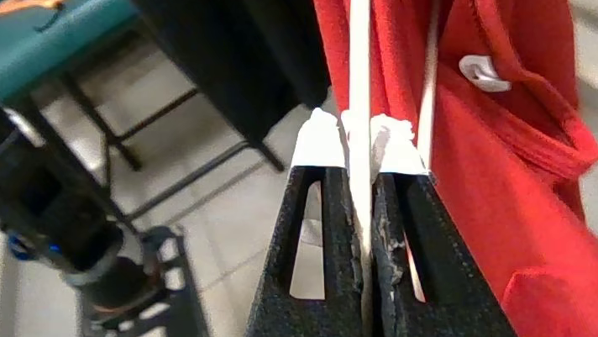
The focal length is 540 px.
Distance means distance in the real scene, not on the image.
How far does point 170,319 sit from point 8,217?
20.9 centimetres

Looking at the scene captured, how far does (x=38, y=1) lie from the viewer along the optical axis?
1.097 meters

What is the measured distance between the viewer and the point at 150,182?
5.256 ft

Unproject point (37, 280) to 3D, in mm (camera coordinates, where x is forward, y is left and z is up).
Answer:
(1543, 737, -313)

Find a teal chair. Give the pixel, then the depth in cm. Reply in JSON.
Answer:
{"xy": [19, 42], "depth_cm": 101.1}

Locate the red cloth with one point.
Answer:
[522, 202]

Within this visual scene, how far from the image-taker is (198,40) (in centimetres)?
58.0

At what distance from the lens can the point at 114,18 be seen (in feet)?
3.308

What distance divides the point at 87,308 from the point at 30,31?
0.613 m

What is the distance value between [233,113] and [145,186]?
100.8 centimetres

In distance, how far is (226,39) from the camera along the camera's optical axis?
60.4 centimetres

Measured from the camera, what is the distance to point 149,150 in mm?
1707

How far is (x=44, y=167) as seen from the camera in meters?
0.536

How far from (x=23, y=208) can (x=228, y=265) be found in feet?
2.497

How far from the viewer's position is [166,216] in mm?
1466

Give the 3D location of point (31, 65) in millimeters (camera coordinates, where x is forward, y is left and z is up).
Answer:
(1005, 497, 193)
